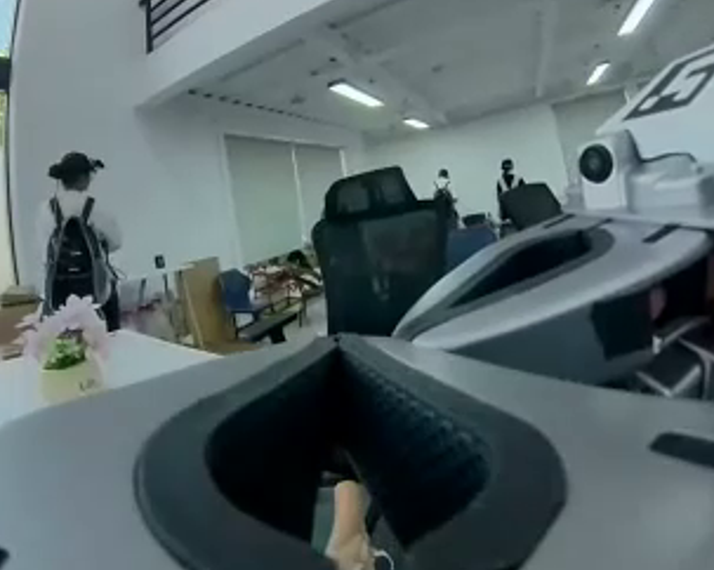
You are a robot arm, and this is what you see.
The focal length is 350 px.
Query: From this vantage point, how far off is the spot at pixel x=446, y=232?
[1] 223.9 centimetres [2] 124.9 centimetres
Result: 2
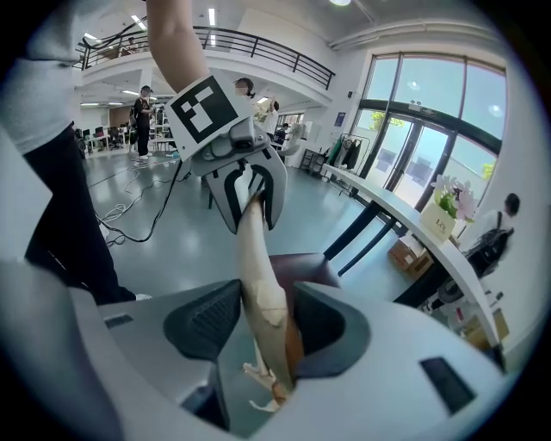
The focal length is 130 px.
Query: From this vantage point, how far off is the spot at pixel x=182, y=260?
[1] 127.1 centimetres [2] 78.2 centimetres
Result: 2
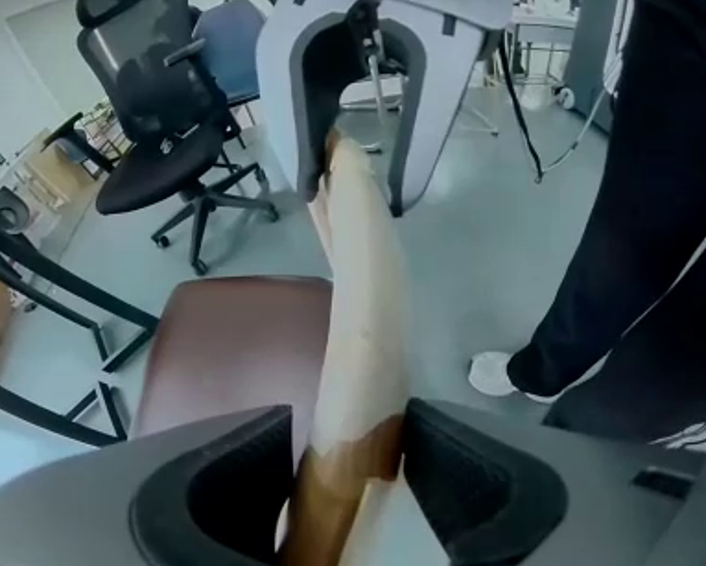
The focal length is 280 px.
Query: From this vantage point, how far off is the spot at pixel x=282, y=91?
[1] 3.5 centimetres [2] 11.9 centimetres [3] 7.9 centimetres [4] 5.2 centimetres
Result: 2
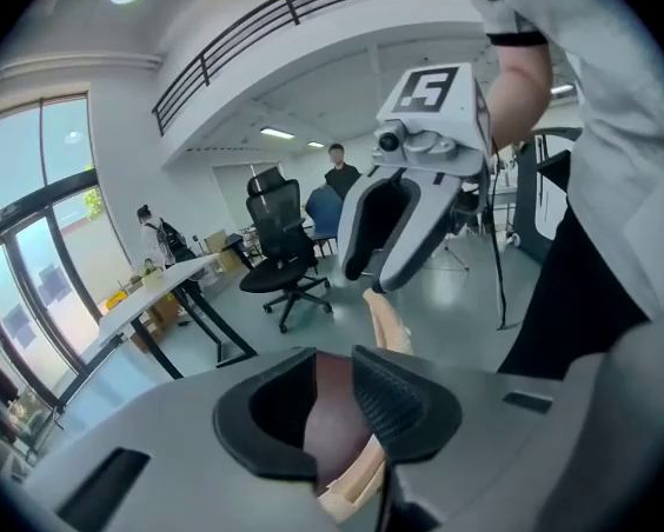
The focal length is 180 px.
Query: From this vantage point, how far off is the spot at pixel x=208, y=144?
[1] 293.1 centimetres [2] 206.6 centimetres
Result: 1
